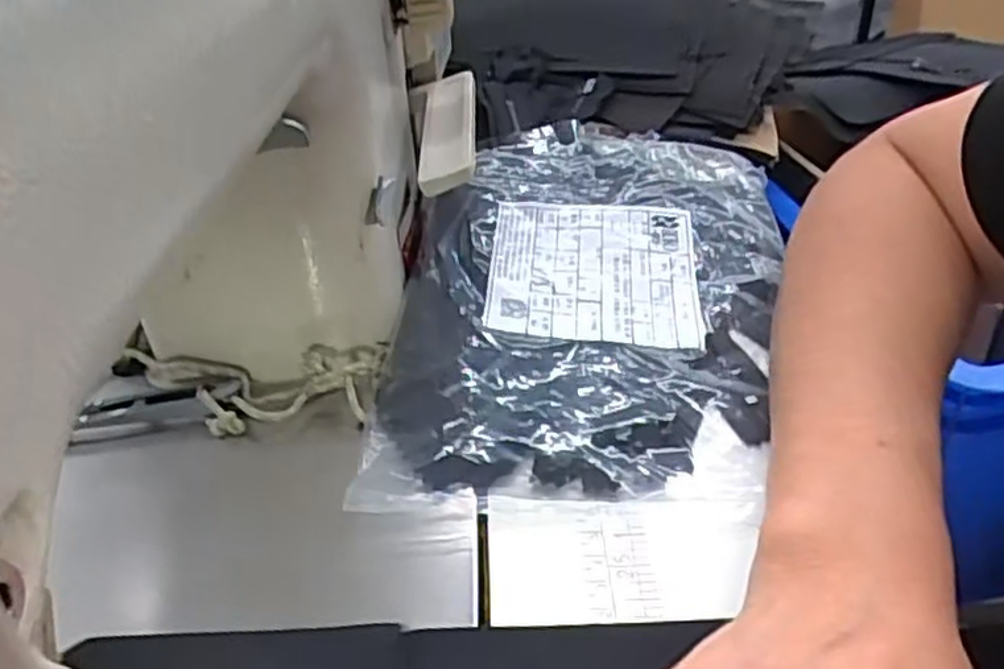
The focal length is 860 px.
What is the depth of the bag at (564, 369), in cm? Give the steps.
Edge pixels: (366, 430), (769, 430)
Real size ≈ 17.3 cm
Size in the image = 769 - 366 = 403 px
Depth = focal length × real size / size in the image = 860 × 17.3 / 403 = 36.9 cm
